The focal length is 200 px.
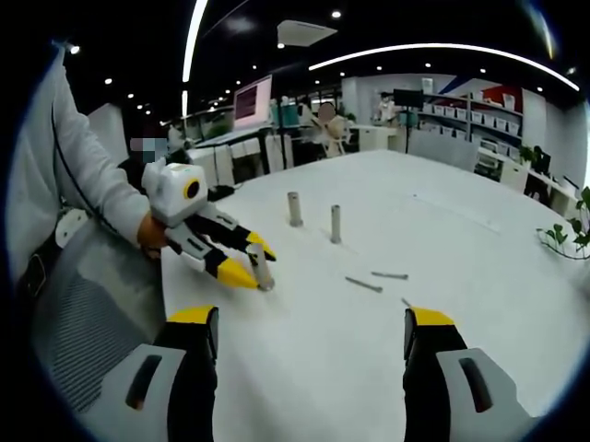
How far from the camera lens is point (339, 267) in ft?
0.88

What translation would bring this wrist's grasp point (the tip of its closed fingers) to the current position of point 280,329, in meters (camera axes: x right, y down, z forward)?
(-0.029, 0.052, 0.066)

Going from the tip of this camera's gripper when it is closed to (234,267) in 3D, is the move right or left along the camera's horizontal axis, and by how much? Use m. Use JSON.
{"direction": "left", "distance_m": 0.081}

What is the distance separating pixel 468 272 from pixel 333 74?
6491mm

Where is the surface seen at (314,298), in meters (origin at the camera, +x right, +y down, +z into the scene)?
(0.014, 0.089, 0.225)

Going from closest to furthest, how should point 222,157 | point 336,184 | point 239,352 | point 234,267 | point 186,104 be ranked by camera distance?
point 239,352 < point 234,267 < point 336,184 < point 222,157 < point 186,104

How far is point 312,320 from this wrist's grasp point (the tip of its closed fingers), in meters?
0.09

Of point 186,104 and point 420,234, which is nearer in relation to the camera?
point 420,234

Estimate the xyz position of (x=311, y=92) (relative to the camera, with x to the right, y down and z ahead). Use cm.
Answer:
(23.2, -406.2, 498.6)

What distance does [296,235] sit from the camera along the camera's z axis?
1.143 ft

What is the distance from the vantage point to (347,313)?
20.2 centimetres

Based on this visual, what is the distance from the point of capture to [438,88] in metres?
3.21

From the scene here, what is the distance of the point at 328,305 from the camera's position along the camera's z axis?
0.706 ft

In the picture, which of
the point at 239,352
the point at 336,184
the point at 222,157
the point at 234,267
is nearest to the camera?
the point at 239,352

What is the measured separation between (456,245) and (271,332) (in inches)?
13.05

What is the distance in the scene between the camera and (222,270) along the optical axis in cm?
19.6

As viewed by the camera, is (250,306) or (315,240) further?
(315,240)

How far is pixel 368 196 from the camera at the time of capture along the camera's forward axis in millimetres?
474

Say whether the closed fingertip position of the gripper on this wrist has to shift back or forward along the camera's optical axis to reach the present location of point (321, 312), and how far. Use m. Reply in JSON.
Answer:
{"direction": "forward", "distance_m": 0.081}

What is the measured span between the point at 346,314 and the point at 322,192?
0.36 m

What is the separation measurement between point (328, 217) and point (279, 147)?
1.95 m

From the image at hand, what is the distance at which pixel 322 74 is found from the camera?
4.70m

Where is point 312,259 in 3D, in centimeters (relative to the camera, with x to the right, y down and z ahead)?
(1.3, 5.1, 29.0)

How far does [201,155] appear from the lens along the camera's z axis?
176.7 cm

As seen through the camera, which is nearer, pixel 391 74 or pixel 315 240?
pixel 315 240

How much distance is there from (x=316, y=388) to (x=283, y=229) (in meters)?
0.28

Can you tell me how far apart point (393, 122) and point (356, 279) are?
4.60 m
